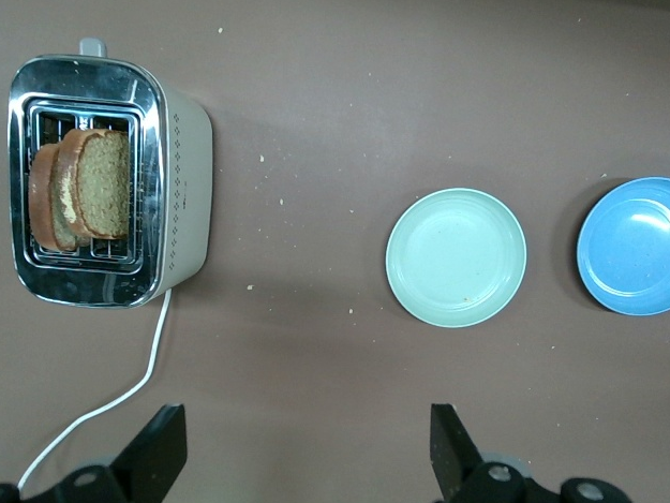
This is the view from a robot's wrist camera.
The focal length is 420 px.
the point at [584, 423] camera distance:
64.3 centimetres
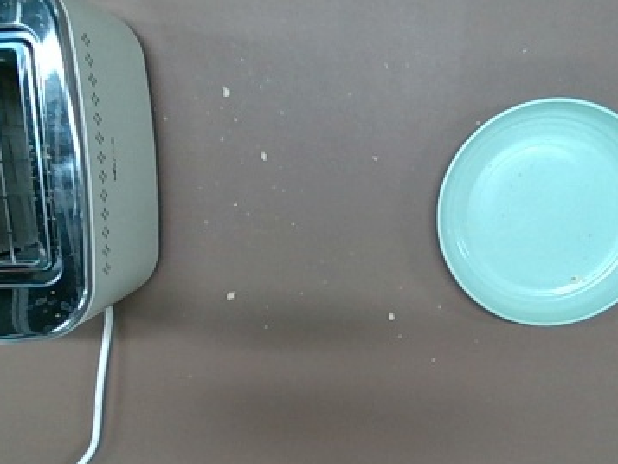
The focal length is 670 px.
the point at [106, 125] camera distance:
49.0 centimetres
